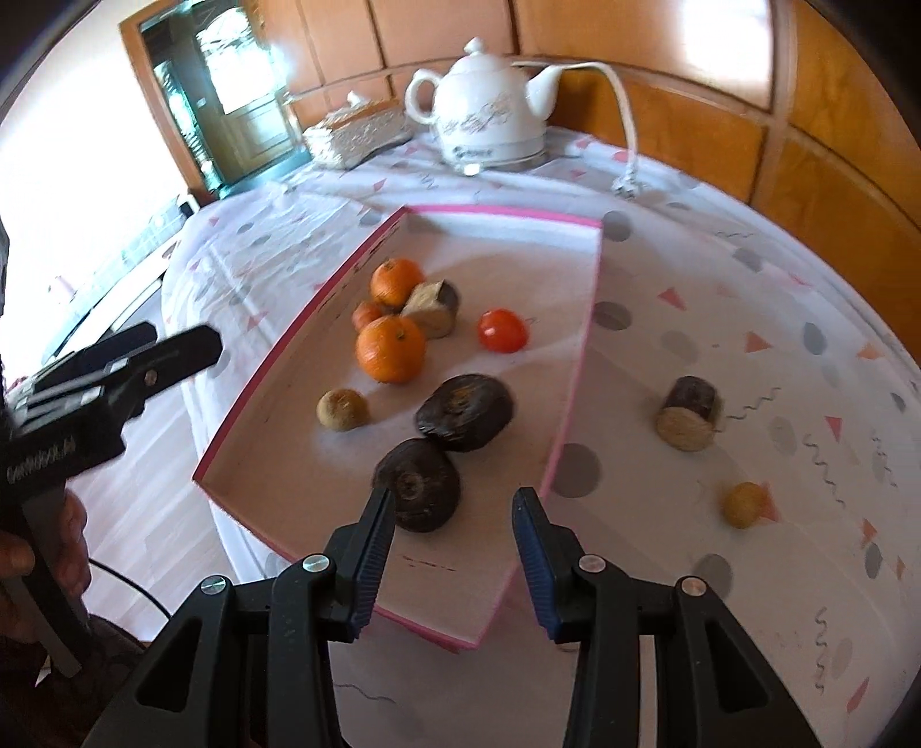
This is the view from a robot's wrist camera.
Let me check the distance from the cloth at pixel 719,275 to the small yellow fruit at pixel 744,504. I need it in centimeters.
About 21.3 cm.

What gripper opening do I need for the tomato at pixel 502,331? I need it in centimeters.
About 3.0 cm.

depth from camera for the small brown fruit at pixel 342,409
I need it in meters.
About 0.190 m.

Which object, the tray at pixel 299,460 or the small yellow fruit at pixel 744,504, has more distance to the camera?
The tray.

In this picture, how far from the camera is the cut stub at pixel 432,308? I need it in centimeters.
About 21.3 cm.

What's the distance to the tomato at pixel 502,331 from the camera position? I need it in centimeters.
About 20.3 cm.

